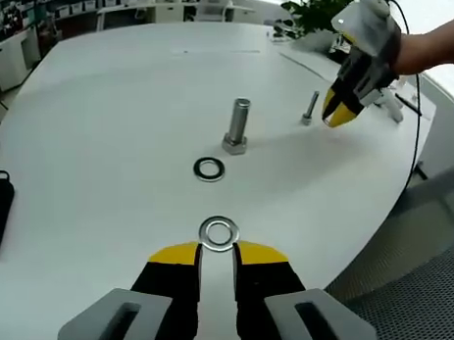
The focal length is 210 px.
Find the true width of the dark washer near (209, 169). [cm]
About 3.6 cm across.
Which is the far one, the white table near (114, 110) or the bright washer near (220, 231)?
The farther one is the white table.
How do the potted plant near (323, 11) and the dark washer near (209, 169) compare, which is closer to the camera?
The dark washer is nearer.
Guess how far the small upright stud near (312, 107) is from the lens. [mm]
Around 312 mm.
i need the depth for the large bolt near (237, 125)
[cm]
It's about 23.9 cm away.
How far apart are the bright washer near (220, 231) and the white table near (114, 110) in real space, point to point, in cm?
Straight line: 25.3 cm.
